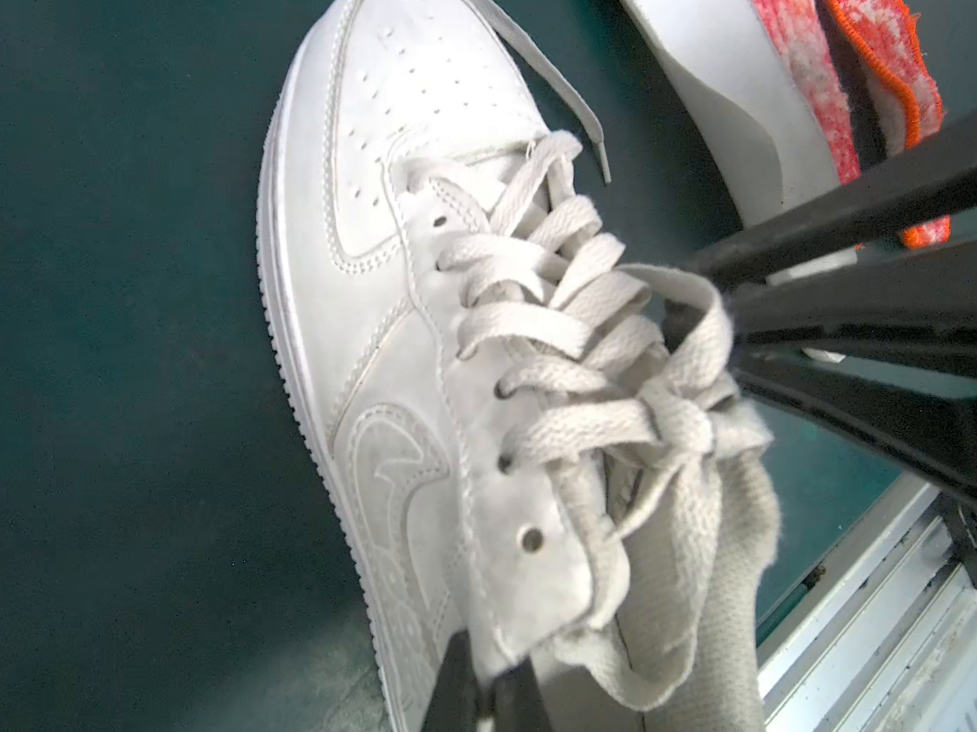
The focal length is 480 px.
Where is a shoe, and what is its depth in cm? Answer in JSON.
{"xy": [536, 455], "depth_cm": 9.2}
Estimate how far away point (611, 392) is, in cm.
10.2
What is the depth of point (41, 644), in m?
0.13
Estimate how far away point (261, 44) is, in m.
0.17
